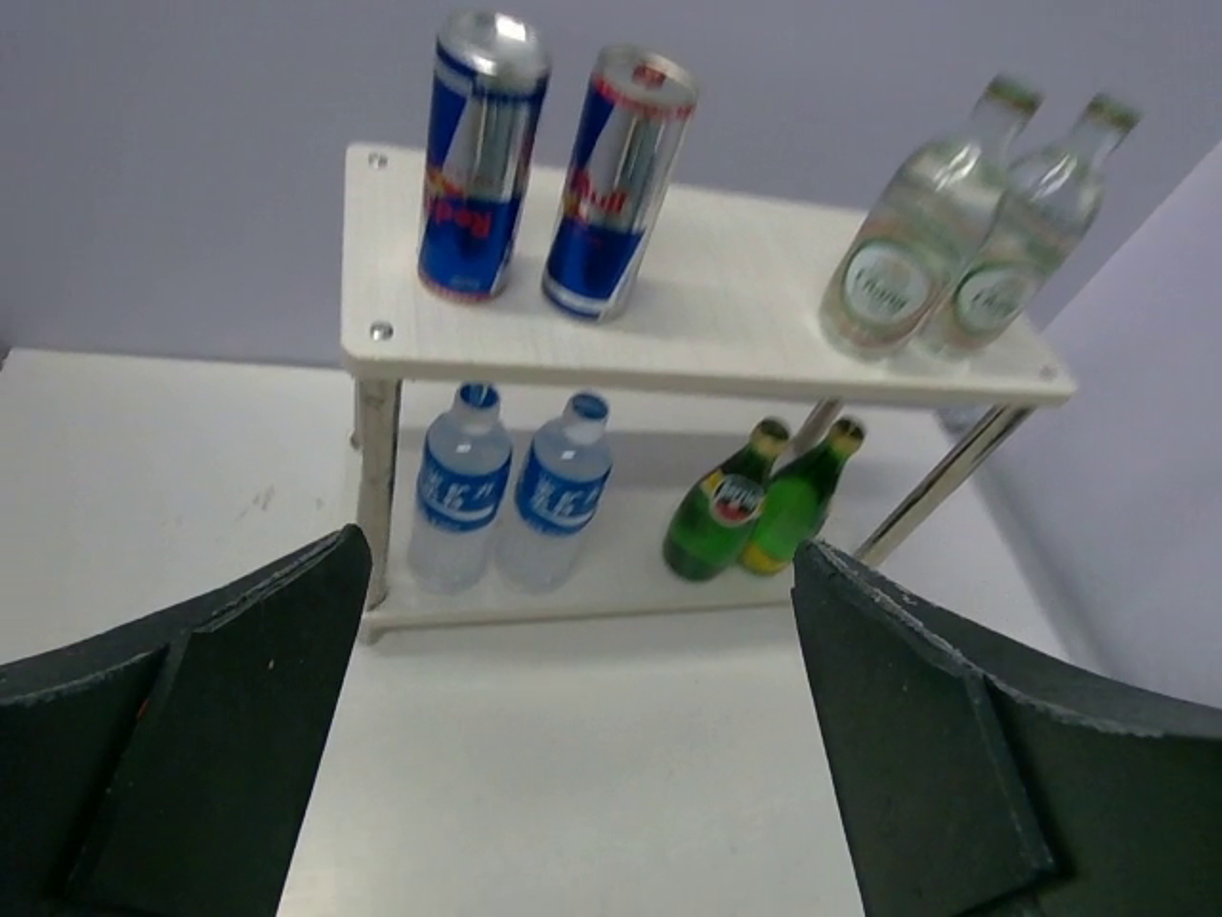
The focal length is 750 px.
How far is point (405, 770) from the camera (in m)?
0.58
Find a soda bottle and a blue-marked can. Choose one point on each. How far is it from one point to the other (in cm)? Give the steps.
Soda bottle: pixel (718, 511), depth ≈ 60.9 cm
Blue-marked can: pixel (493, 65), depth ≈ 31.7 cm
Gap across the image ≈ 25.1 cm
Depth gap = 60.9 - 31.7 = 29.2 cm
Total distance = √(gap across the image² + depth gap²) = √(25.1² + 29.2²) = 38.5 cm
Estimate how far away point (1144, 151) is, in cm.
77.4
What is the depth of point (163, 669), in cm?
8.2
